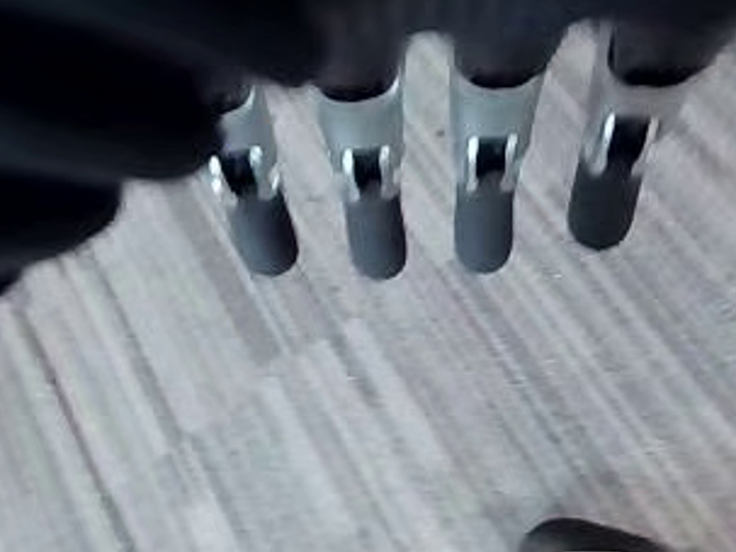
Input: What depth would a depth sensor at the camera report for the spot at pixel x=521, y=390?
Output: 57.9 centimeters
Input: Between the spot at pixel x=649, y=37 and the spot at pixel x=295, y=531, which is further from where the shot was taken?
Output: The spot at pixel x=295, y=531
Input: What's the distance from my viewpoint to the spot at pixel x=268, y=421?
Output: 64.1 centimeters
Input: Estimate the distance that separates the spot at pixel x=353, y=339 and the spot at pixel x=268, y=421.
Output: 10.1 centimeters
